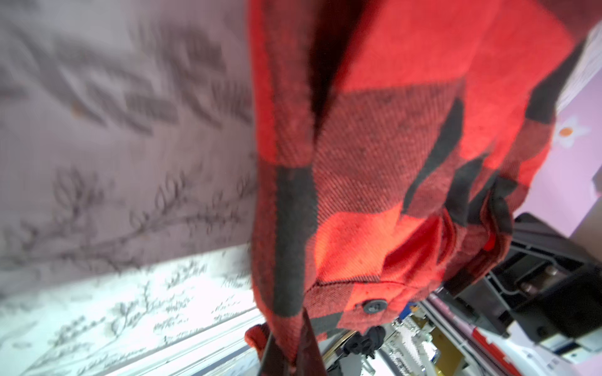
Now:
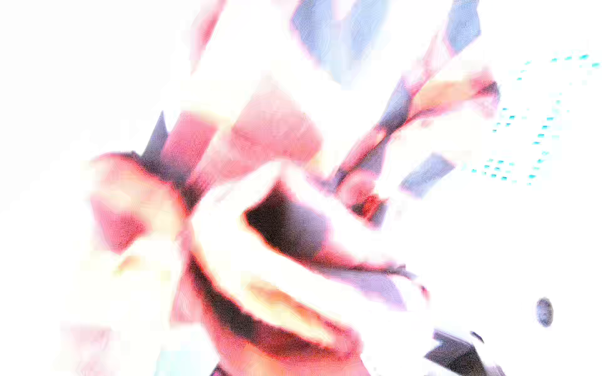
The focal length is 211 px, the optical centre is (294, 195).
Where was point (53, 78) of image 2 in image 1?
out of view
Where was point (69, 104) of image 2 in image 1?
out of view
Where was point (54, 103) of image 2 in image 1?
out of view
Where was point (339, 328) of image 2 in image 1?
moved
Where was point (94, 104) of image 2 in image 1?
out of view
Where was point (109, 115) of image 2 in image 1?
out of view
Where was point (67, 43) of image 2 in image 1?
out of view
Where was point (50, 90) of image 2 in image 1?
out of view
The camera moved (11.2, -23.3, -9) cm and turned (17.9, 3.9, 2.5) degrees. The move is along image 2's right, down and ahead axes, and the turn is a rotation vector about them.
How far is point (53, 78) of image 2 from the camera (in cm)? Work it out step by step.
Match in image 1: out of view, so can't triangulate
Estimated depth ≈ 6.4 cm
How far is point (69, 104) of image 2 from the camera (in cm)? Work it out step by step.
Match in image 1: out of view, so can't triangulate
Estimated depth ≈ 6.8 cm
